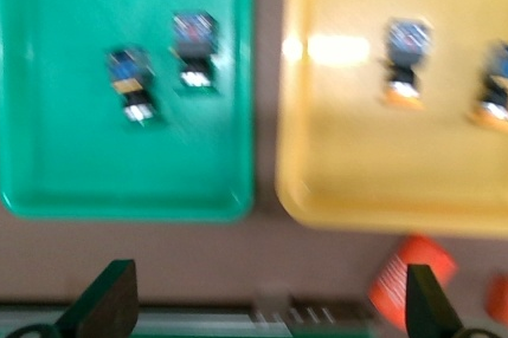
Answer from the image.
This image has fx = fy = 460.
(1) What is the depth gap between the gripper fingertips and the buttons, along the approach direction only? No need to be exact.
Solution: The buttons lie ahead of the gripper tips, along the gripper axis, by 0.27 meters.
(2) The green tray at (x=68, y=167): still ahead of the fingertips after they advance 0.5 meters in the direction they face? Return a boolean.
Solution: false
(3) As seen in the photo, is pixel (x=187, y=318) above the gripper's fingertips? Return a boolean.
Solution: False.
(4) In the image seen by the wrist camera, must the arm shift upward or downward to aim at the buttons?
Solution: To aim directly at the buttons, the end effector must shift, in its own camera frame, up.
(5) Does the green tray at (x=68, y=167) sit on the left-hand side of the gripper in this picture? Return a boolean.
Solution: true
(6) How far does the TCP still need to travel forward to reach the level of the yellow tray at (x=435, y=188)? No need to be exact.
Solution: The approach-axis offset between the TCP and the yellow tray at (x=435, y=188) is 0.29 meters.
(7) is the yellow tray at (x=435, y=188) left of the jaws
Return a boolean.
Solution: false
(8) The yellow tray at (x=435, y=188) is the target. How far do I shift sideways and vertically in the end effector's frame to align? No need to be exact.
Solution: The in-plane displacement from the gripper axis to the yellow tray at (x=435, y=188) amounts to 0.14 meters right and 0.06 meters down.
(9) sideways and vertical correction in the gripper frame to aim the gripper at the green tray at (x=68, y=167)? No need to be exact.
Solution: To center the green tray at (x=68, y=167) on the tool axis, the gripper moves 0.23 meters left and 0.04 meters down.
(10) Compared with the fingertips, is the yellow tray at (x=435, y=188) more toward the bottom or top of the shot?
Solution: The yellow tray at (x=435, y=188) is closer to the top edge than the fingertips.
